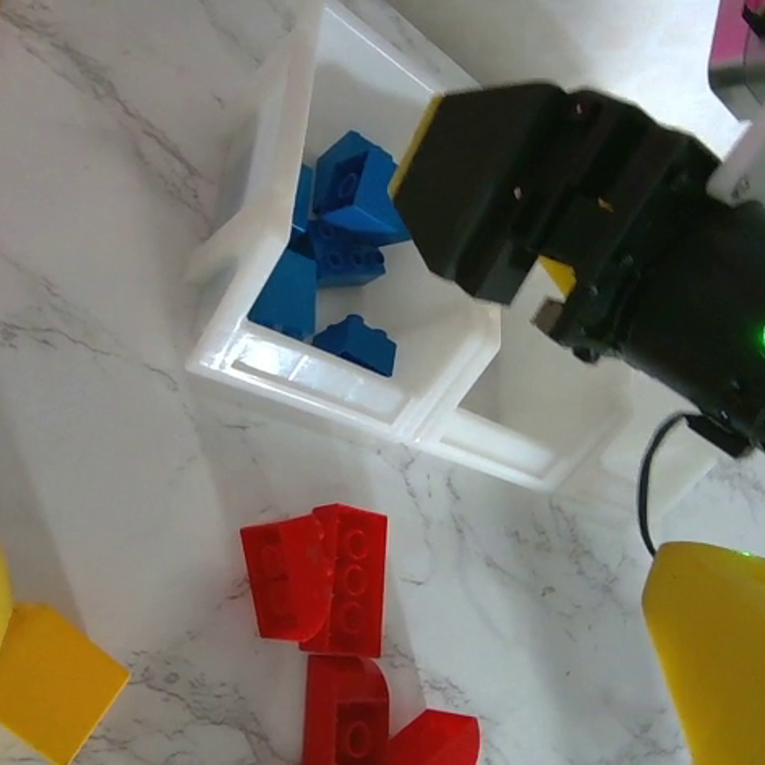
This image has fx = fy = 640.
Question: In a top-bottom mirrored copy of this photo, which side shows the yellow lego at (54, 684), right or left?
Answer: Left

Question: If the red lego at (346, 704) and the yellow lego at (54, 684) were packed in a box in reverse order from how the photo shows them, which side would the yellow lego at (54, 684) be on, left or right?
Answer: Right

